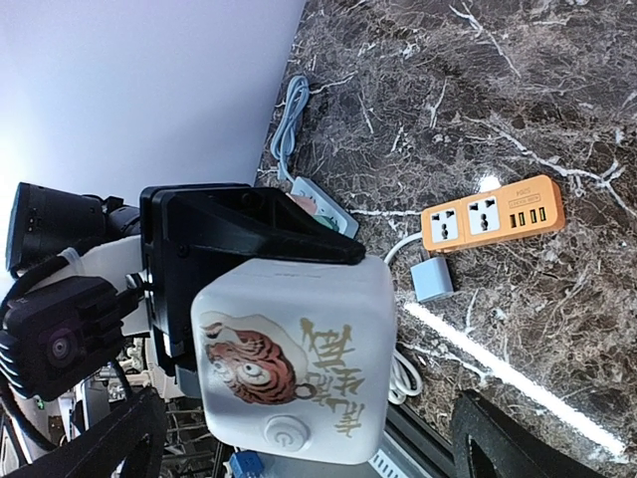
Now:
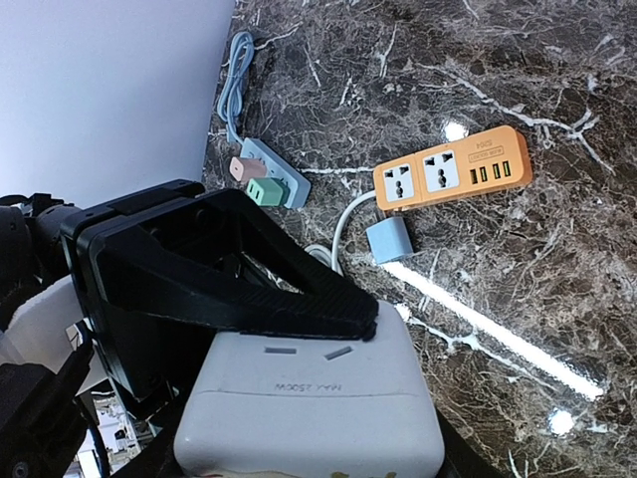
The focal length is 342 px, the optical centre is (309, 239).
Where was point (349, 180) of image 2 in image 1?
[396, 222]
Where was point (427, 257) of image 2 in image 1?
[466, 296]
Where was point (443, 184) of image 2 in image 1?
[485, 228]
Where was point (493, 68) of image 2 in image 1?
[532, 123]
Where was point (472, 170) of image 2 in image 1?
[511, 215]
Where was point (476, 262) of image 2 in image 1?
[511, 301]
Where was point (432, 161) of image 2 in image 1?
[476, 207]
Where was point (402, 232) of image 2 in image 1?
[444, 271]
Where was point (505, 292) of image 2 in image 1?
[536, 328]
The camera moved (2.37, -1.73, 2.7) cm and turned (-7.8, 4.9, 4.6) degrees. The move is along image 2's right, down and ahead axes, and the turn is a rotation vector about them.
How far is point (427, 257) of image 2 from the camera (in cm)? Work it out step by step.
In image 1: (466, 296)
Lens distortion: too large to triangulate
Estimated depth ≈ 34.4 cm
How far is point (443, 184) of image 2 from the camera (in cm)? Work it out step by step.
In image 1: (485, 228)
Lens distortion: too large to triangulate
Estimated depth ≈ 29.7 cm
